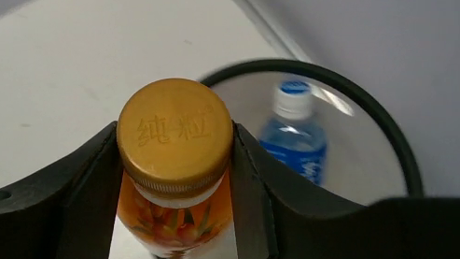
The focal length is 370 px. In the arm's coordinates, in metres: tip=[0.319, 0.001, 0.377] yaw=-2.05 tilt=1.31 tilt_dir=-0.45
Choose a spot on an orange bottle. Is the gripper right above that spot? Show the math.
Orange bottle: pixel (174, 123)
Where the gripper would land: (177, 132)
Offset right in the image ≈ 0.004 m
Offset up in the image ≈ -0.006 m (as if seen from straight overhead; perspective puts the point's pixel above the landing spot)
Image right, in the arm's axes = (cos(yaw), sin(yaw)) = (cos(-2.05), sin(-2.05)) = (-0.461, -0.887)
Image up, in the arm's axes = (-sin(yaw), cos(yaw)) = (0.887, -0.461)
Move = offset right * image right + offset up * image up = 0.004 * (-0.461, -0.887) + (-0.006) * (0.887, -0.461) = (-0.007, -0.001) m
Goal = tip + move = (0.319, 0.001) + (-0.007, -0.001) = (0.312, 0.000) m
Distance to move = sqrt((-0.007)^2 + (-0.001)^2) = 0.007 m
Lined up (within 0.02 m)? 0.007 < 0.02, so yes
